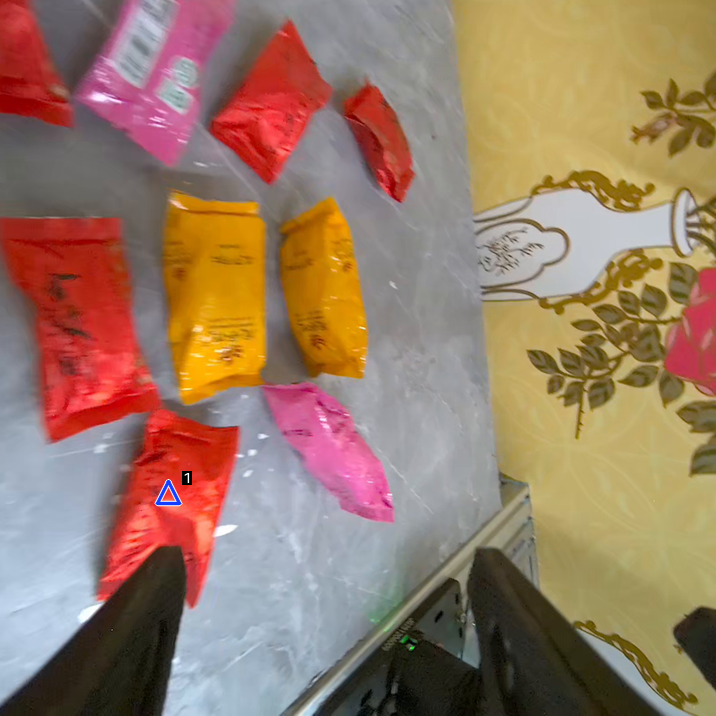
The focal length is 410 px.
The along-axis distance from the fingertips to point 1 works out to 0.098 m.
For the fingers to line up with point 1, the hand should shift 0.080 m to the left.
